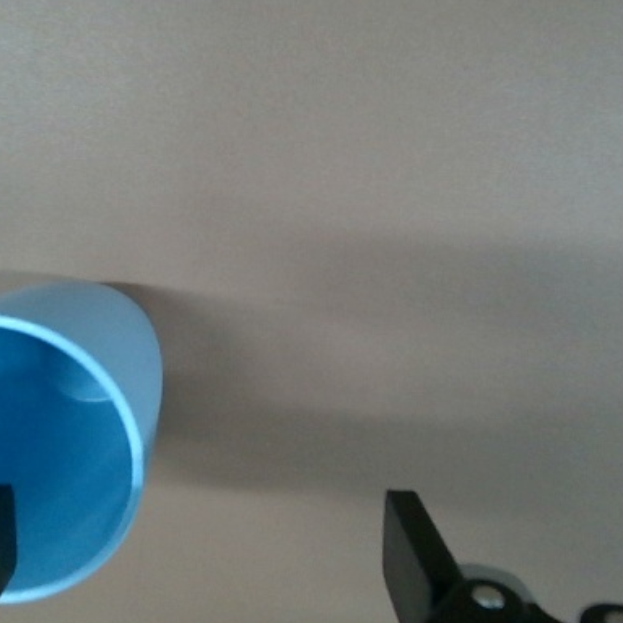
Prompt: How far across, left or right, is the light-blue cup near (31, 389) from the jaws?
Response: left by 7.4 centimetres

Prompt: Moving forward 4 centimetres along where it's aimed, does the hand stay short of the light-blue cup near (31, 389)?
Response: yes

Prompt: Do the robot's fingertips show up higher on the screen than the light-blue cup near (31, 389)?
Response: no

